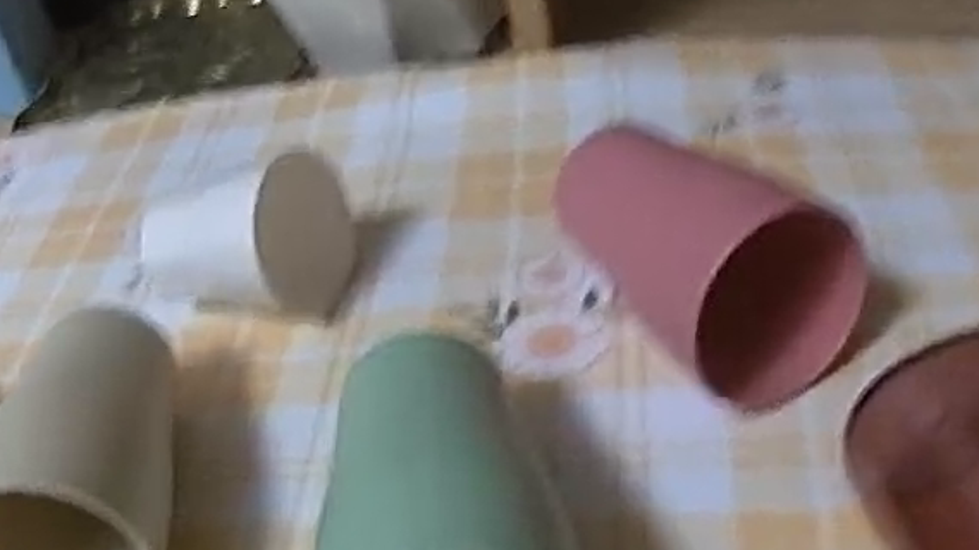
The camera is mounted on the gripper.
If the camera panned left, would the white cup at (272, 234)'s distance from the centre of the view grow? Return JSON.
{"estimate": "no"}
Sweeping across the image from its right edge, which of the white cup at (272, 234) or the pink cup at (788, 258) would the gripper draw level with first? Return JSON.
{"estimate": "the pink cup"}
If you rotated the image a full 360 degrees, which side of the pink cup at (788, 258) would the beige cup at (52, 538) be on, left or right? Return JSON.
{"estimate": "left"}
